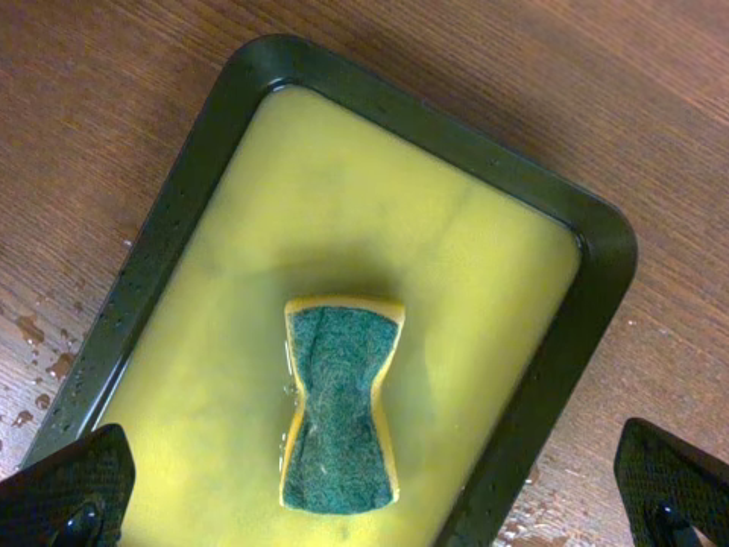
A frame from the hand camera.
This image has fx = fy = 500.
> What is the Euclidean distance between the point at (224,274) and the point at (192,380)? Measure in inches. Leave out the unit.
2.1
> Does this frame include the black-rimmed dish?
Yes
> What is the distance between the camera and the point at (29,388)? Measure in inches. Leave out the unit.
9.6
